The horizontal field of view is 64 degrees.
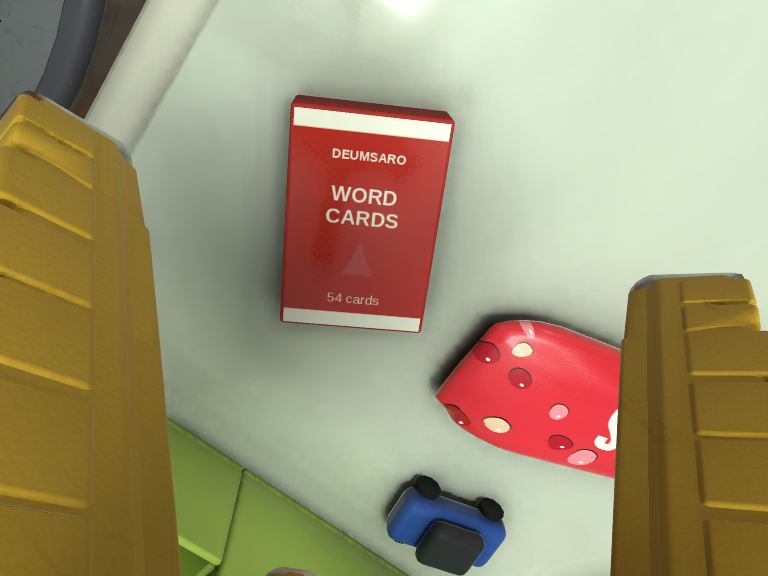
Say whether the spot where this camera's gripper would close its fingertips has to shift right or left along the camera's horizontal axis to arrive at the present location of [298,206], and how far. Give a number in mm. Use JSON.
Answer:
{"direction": "left", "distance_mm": 26}

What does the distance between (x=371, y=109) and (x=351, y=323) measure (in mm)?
87

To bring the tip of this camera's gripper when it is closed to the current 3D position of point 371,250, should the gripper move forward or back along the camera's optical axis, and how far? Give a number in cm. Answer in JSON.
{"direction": "forward", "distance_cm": 10.9}

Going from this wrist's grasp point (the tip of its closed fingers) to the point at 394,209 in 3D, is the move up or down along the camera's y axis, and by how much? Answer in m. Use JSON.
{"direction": "up", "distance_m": 0.049}

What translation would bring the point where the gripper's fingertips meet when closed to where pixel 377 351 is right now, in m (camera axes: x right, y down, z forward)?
(0.004, 0.011, 0.153)

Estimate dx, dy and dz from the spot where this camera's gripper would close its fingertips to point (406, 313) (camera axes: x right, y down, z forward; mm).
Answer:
(16, -8, 122)

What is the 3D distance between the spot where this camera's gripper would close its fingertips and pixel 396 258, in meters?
0.116

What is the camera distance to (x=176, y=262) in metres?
0.263

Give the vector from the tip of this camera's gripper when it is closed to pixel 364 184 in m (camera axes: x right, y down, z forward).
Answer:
(-0.001, -0.058, 0.097)

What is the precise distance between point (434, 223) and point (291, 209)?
0.182 ft

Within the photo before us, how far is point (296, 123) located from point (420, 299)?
8.6 centimetres

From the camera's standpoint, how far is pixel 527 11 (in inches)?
8.95

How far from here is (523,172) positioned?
254 millimetres

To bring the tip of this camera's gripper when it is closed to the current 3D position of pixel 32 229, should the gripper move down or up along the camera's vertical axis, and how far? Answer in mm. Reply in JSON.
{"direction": "up", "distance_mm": 26}

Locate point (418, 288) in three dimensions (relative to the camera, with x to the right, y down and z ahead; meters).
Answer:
(0.014, 0.000, 0.251)

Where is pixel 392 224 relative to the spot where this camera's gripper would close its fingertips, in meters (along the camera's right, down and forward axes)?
(0.010, -0.043, 0.105)

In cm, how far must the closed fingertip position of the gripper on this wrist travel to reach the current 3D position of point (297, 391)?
16.7

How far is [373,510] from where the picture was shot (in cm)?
33.0

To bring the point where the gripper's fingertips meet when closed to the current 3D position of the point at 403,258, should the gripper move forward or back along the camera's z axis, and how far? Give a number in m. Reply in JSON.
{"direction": "forward", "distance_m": 0.111}

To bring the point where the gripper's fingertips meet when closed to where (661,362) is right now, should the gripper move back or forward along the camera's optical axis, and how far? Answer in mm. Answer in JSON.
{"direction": "back", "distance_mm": 35}
